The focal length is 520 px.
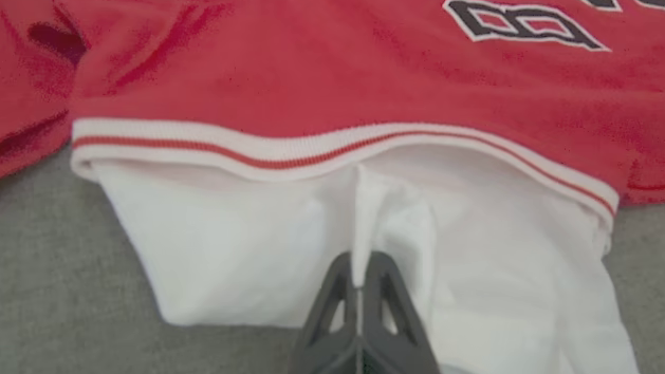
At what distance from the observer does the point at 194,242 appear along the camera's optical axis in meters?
0.119

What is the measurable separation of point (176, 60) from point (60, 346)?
0.276ft

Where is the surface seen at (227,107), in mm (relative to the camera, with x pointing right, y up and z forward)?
(-29, 21, 144)

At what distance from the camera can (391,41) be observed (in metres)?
0.185

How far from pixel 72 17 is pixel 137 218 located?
67 millimetres

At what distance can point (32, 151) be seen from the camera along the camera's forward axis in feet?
0.448

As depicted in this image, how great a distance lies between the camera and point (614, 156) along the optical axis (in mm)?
170

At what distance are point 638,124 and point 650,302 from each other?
0.203ft

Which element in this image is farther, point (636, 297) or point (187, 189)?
point (636, 297)

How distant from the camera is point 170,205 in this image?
12.2 cm

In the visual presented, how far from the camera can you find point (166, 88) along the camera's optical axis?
0.144 meters

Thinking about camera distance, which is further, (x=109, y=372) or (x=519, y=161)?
(x=519, y=161)

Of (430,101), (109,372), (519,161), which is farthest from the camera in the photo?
(430,101)

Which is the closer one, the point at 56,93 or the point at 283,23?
the point at 56,93

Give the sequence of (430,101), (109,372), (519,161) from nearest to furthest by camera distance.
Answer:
(109,372) → (519,161) → (430,101)

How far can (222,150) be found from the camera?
5.22 inches

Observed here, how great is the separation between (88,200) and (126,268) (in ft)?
0.074

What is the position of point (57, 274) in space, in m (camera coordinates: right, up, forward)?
(-0.067, -0.021, 0.126)

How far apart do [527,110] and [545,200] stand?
0.037 m

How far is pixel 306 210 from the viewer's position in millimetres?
124

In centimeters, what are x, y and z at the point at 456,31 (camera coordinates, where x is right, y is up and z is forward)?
(4.6, 5.9, 19.7)

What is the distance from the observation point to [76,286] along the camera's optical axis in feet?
0.412

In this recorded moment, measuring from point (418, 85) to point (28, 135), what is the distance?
0.115m
